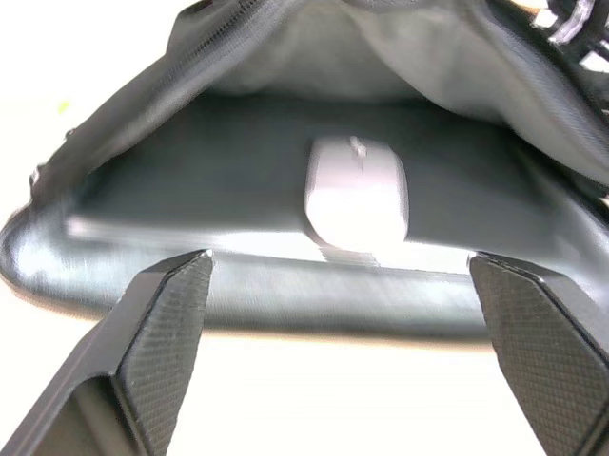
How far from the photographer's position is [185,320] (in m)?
0.085

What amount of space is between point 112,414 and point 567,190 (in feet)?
0.830

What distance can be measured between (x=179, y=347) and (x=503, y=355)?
0.244ft

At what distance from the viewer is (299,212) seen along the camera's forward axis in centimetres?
20.1

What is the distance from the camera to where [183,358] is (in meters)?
0.082

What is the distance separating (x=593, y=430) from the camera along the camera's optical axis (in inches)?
2.31

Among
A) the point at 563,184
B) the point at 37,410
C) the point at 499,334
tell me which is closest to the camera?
the point at 37,410

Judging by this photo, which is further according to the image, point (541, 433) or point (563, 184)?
point (563, 184)

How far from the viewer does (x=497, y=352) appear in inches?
3.58

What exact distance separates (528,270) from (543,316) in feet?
0.040

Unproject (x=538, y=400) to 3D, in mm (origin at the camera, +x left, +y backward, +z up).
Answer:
(-47, -75, -35)

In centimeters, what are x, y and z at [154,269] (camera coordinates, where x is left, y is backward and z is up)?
(3.4, -8.6, -1.0)

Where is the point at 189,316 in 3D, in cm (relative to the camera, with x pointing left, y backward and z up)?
(2.7, -8.8, -2.1)

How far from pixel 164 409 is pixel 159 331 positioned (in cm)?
1.5

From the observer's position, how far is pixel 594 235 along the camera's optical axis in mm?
198

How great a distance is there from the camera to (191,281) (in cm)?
9.1

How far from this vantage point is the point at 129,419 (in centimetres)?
6.1

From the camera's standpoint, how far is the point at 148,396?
66 millimetres

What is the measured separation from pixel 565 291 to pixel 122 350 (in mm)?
83

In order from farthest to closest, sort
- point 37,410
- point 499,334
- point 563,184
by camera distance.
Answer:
point 563,184 > point 499,334 > point 37,410

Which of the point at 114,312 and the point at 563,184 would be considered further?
the point at 563,184
